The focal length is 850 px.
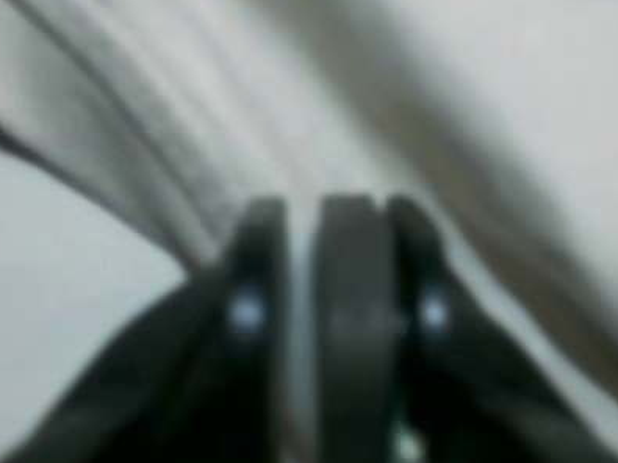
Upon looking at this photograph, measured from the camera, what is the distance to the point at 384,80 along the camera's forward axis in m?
0.137

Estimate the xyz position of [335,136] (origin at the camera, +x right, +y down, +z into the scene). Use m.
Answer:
(0.004, -0.014, 0.135)

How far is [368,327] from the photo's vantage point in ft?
0.318

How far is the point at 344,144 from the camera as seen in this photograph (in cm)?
13.5

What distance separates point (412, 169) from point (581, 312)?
35 mm

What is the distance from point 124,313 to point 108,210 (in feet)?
0.055

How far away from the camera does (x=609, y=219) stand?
0.135 m

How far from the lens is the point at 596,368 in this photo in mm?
136

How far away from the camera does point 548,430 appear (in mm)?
78

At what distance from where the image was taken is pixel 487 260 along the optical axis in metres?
0.136

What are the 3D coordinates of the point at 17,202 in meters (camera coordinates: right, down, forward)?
(-0.047, -0.004, 0.138)

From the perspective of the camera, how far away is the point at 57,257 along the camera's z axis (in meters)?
0.137

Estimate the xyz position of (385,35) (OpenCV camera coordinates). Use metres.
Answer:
(0.012, -0.031, 0.137)

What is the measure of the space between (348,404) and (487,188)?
52mm

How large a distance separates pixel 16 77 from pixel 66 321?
0.129 feet

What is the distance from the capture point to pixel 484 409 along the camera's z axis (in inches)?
3.21
